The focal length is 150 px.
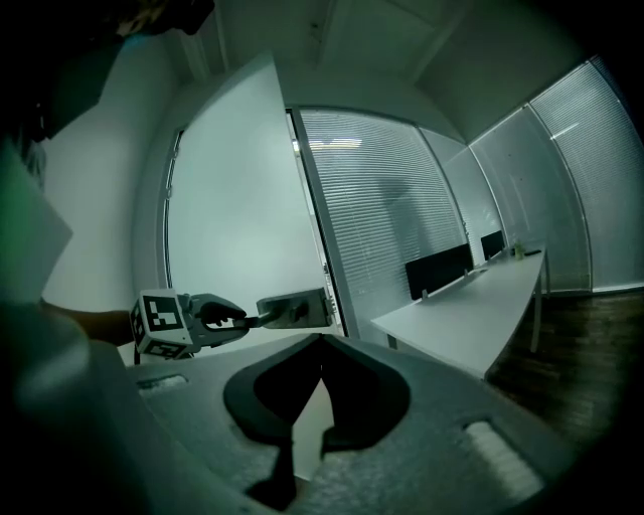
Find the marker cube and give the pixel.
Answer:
(160,323)

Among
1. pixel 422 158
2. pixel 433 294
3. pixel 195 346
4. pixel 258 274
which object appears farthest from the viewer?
pixel 422 158

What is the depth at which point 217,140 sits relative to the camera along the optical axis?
70.5cm

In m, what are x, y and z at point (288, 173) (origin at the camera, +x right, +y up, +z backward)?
(-0.197, 0.454, -0.769)

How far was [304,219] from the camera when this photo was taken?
755 mm

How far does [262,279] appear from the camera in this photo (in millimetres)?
679

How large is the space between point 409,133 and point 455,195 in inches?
27.56

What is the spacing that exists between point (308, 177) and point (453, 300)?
3.358ft

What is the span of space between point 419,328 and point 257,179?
3.414 ft

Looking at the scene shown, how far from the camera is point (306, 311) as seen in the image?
0.899 feet

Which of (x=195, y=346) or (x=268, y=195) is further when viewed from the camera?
(x=268, y=195)

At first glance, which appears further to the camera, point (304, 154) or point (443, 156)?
point (443, 156)

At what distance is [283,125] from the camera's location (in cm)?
80.7

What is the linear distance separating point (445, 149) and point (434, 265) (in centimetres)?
132.1

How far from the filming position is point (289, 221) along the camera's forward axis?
0.738 metres

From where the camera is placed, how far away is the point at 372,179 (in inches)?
34.74

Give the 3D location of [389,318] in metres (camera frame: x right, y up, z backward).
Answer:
(0.337, -0.322, -0.708)

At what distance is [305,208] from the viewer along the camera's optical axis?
76.3 cm
